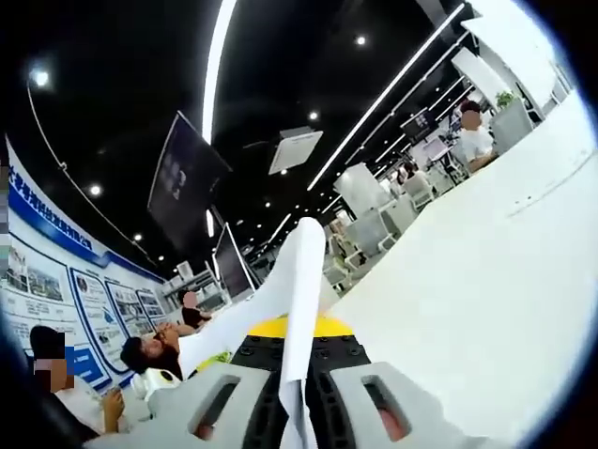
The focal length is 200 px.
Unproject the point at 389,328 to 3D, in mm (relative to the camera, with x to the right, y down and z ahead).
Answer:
(135, 155, 245)

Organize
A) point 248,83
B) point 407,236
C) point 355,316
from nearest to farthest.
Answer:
1. point 355,316
2. point 407,236
3. point 248,83

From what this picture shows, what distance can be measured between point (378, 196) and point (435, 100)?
11.916 ft

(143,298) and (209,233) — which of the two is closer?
(143,298)

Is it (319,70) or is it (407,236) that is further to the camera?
(319,70)

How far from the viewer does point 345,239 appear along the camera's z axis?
2.654 meters

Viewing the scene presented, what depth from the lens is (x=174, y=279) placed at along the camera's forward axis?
3.952 metres

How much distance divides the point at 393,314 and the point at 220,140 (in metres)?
2.921

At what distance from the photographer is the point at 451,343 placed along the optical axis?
0.422 ft

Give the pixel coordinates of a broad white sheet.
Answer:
(468,271)

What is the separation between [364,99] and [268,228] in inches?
150.77

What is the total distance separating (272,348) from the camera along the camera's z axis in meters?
0.073

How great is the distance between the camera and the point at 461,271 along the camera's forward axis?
22.4 centimetres

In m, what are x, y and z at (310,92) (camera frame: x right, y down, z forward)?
(0.171, -2.040, 2.569)

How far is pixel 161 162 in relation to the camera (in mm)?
684

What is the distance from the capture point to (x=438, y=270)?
28.9cm

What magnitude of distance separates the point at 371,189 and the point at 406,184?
1987 mm

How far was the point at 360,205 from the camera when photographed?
5.159 metres
